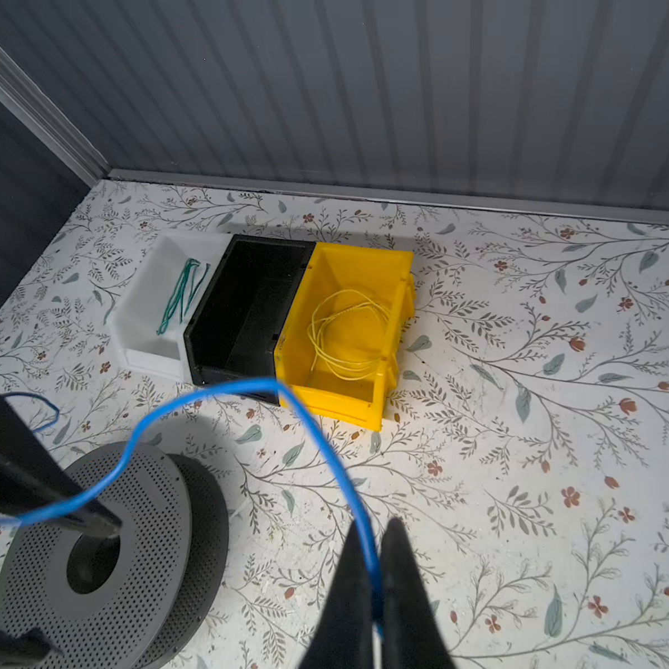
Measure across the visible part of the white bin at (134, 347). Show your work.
Actual size: about 18.5 cm
Edge pixels: (138, 371), (185, 231)
Size in pixels = sqrt((185 - 138)^2 + (371 - 231)^2) = 148 px
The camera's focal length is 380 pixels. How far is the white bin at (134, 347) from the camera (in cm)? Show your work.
Distance = focal length * actual size / size in pixels = 380 * 18.5 / 148 = 47.5 cm
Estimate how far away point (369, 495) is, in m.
0.390
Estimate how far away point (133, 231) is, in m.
0.660
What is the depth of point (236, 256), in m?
0.486
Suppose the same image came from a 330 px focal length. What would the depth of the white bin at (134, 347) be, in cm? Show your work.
Distance = focal length * actual size / size in pixels = 330 * 18.5 / 148 = 41.2 cm
